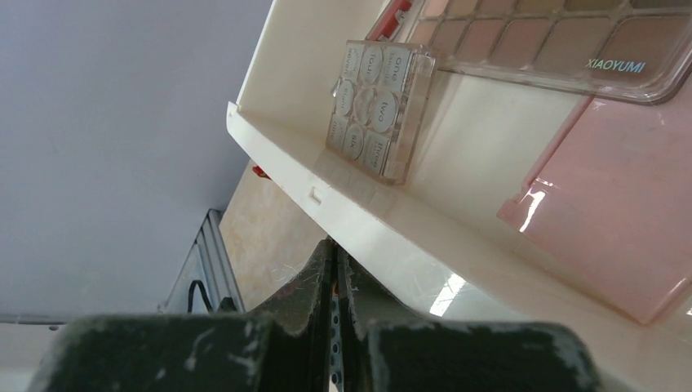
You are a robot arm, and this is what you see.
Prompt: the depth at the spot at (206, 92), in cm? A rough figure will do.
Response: It's roughly 54 centimetres from the lens.

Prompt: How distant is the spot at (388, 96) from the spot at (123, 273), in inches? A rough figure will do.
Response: The distance is about 25 inches.

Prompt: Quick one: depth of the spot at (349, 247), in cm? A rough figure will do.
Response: 13 centimetres, roughly.

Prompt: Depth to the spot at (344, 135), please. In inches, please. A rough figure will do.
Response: Around 10 inches.

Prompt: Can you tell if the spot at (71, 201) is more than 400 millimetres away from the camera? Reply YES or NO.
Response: YES

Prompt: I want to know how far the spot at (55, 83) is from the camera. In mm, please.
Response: Around 454 millimetres.

